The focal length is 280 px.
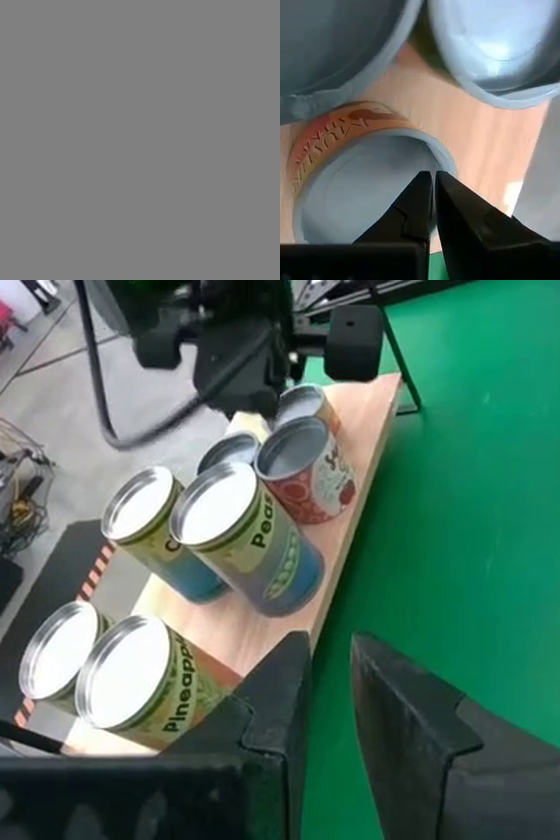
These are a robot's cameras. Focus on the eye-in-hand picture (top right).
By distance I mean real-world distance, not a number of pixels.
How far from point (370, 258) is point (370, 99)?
96mm

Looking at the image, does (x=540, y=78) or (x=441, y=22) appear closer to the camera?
(x=441, y=22)

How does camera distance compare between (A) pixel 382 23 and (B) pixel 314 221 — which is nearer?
(A) pixel 382 23

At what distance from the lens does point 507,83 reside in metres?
0.09

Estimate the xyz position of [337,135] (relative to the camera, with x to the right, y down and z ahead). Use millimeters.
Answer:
(-29, -2, 99)

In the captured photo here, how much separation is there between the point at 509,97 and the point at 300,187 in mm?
75

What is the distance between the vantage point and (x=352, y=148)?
0.10 metres

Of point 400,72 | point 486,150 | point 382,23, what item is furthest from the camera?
point 486,150

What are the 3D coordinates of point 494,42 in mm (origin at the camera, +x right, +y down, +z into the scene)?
(21, -27, 80)

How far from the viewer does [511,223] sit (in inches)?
2.68

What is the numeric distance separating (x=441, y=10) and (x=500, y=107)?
0.03 meters

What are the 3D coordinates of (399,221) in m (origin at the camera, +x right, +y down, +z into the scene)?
(-0.005, 0.020, 0.068)

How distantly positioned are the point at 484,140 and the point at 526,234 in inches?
4.23

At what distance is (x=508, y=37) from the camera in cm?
8.2

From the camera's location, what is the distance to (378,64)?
0.06m

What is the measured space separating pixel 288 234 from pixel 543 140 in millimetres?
1744

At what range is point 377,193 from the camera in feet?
0.39

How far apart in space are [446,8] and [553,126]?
1784 mm

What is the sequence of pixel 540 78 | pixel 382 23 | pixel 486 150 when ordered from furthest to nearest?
pixel 486 150 > pixel 540 78 > pixel 382 23

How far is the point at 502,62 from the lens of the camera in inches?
3.27

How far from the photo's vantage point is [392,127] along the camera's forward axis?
0.10 meters

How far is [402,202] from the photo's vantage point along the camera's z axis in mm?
78
